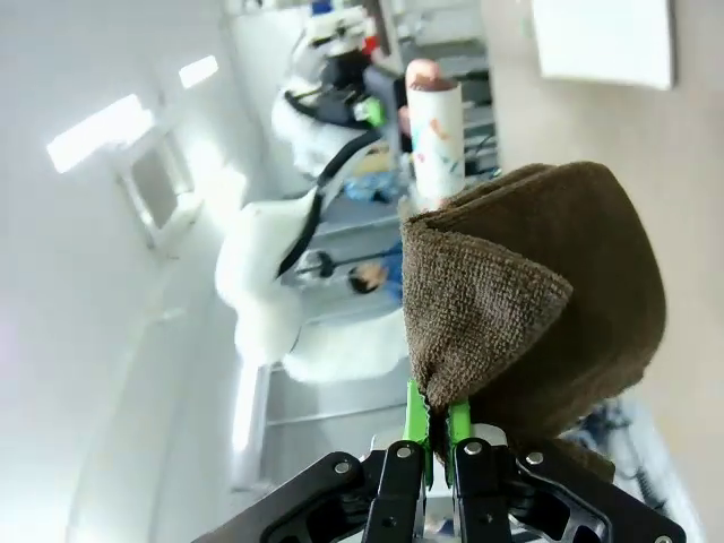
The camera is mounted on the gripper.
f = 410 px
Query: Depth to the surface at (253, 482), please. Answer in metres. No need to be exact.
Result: 2.4m.
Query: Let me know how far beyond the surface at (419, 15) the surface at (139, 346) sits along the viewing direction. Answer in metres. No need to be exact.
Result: 0.3m.
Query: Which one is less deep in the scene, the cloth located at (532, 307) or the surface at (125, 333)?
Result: The cloth located at (532, 307).
